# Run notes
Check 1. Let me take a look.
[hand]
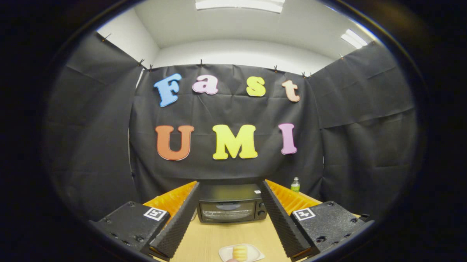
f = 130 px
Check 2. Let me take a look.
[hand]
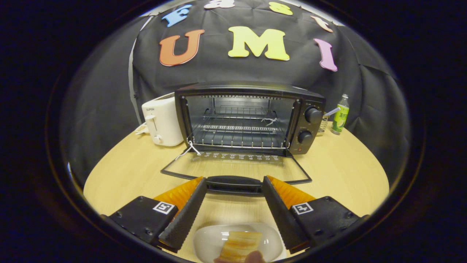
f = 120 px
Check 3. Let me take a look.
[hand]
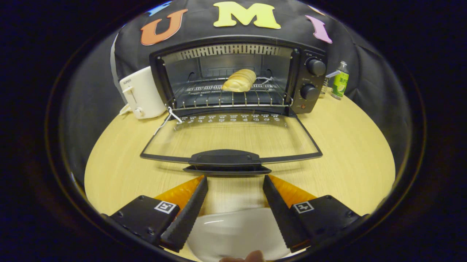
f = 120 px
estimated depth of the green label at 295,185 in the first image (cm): 66.7
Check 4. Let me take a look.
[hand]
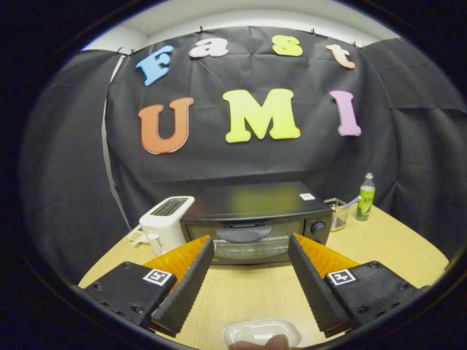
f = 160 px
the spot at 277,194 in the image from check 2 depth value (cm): 9.6
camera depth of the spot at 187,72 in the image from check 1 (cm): 102.4
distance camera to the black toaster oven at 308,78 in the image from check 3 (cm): 16.8
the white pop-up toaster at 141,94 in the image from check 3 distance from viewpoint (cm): 19.6
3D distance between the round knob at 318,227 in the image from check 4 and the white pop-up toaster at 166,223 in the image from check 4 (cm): 34.2
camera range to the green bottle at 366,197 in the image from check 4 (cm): 40.8
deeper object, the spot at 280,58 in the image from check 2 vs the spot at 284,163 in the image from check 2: spot at 280,58 in the image from check 2
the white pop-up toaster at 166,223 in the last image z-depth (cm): 33.7
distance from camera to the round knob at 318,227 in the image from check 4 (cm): 26.4
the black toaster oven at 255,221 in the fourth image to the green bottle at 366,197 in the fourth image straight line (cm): 45.0
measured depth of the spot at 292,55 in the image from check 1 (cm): 143.3
